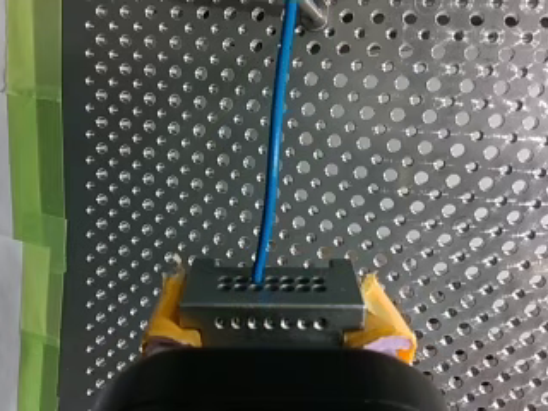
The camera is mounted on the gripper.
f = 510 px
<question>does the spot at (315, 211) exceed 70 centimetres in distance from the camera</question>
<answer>no</answer>
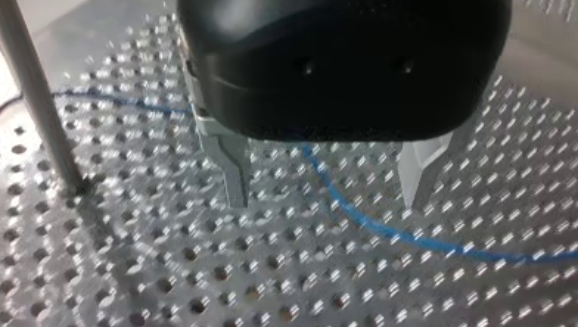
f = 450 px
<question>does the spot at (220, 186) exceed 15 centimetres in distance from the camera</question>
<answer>yes</answer>
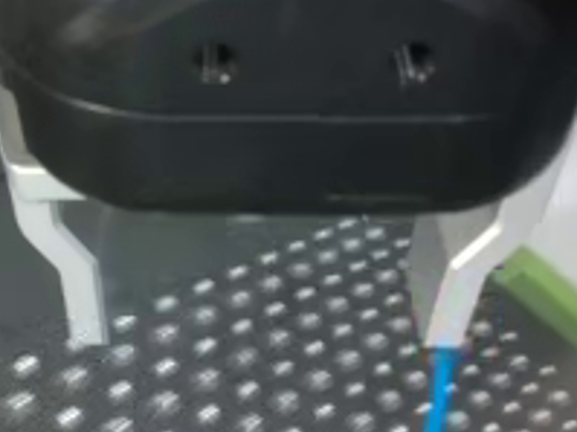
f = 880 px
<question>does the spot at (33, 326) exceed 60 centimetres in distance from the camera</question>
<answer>no</answer>
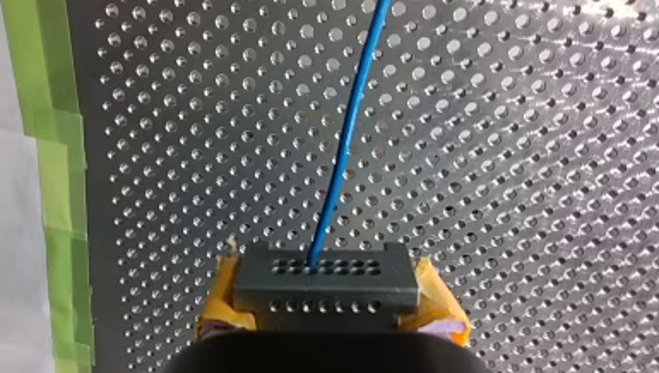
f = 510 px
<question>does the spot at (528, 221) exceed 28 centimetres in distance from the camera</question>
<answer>yes</answer>
